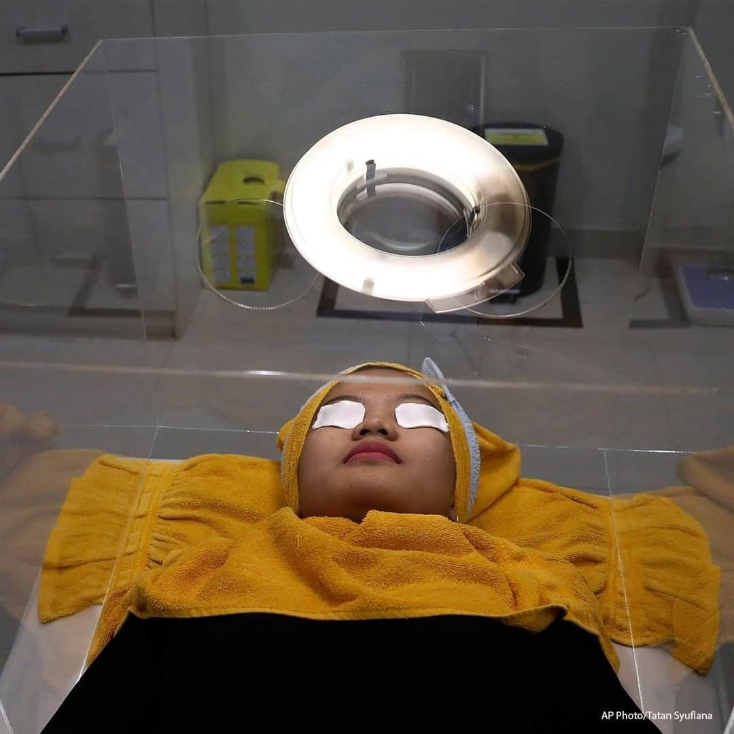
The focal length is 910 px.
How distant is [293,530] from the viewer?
1.02 meters

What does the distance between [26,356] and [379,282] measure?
44 centimetres

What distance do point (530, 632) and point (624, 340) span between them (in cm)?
39

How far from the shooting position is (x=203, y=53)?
134 cm

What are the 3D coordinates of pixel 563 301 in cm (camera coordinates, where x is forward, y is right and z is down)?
(119, 26, -9)

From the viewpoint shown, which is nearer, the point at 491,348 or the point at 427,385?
the point at 427,385

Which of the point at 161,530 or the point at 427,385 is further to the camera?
the point at 161,530

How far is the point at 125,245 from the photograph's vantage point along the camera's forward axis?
1268 millimetres

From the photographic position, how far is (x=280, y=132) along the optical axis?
1.32 m

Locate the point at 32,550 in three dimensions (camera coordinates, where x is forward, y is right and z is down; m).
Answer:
(1.05, -0.39, 0.21)

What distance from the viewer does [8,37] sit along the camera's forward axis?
5.04 feet

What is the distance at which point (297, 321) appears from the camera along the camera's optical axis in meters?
1.17

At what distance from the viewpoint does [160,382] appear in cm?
107

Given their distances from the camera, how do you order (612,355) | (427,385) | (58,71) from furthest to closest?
(58,71) > (612,355) > (427,385)

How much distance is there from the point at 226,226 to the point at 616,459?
623 mm

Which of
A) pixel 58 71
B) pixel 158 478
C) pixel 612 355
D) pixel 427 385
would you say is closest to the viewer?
pixel 427 385

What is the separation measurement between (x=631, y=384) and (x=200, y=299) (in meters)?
0.58

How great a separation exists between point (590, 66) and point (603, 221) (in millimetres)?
246

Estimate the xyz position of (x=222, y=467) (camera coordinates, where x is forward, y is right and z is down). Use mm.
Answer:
(1271, -203, 142)

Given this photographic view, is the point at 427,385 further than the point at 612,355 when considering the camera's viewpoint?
No

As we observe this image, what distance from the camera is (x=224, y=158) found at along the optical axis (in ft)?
4.36

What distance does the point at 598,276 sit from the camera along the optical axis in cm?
122

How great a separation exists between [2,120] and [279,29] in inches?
20.5
